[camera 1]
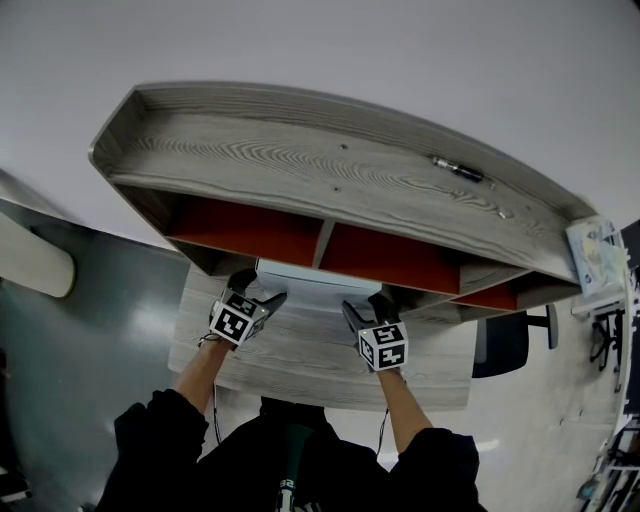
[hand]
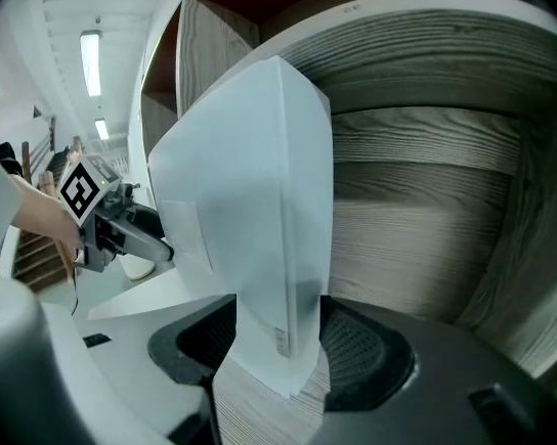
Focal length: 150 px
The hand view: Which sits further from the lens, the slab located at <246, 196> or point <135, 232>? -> Point <135, 232>.
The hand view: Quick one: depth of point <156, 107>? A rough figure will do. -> 0.29m.
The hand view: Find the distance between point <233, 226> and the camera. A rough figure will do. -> 0.09m.
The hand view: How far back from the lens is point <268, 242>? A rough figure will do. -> 0.07m.
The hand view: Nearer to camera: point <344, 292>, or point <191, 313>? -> Point <191, 313>.
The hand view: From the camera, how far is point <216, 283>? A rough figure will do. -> 0.11m.
